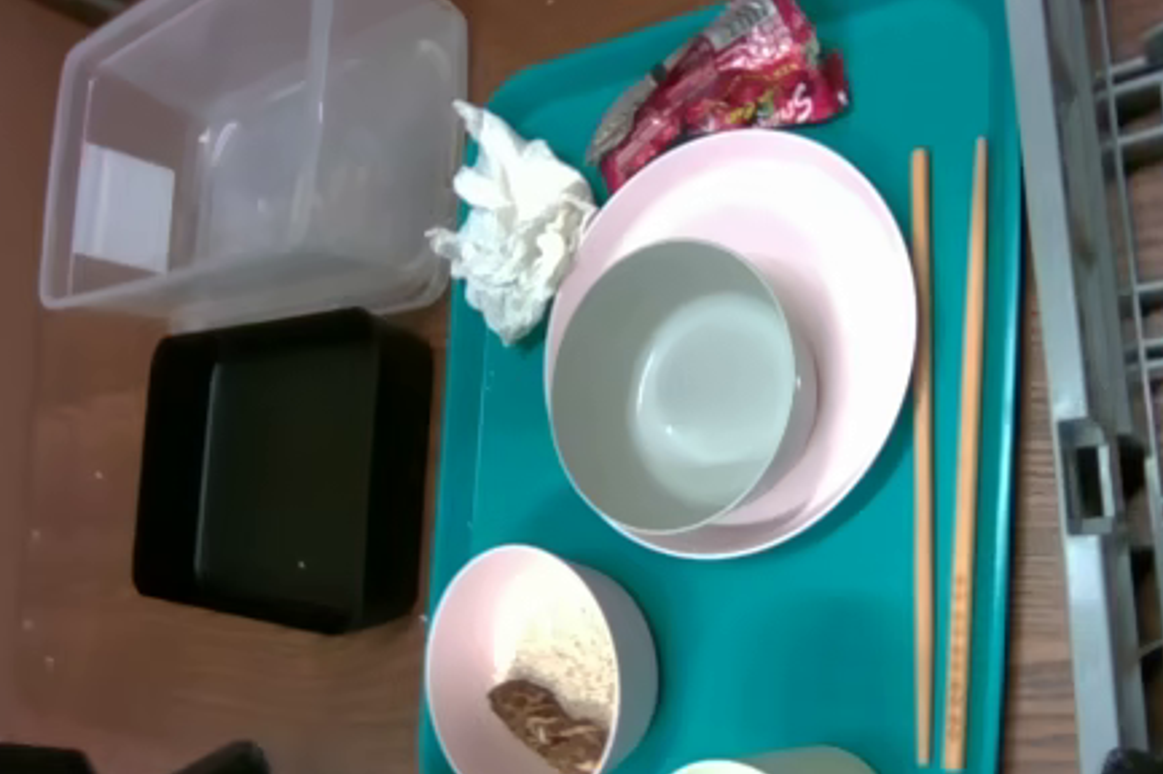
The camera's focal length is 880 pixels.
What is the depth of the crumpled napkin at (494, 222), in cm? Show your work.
Actual size ≈ 8.5 cm
Opposite edges: (464, 289), (532, 140)
Size in the image = √((532 - 464)² + (289 - 140)²) = 164 px
Depth = focal length · actual size / size in the image = 880 · 8.5 / 164 = 45.6 cm
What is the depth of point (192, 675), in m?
0.641
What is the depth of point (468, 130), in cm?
50.7
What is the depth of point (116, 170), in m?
0.626
